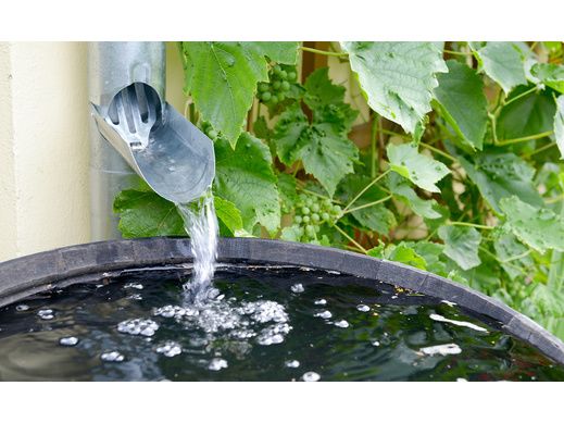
What's the actual width across the metal pipe?
0.09m

Whats the length of the grape leaf at (229,78)
0.14m

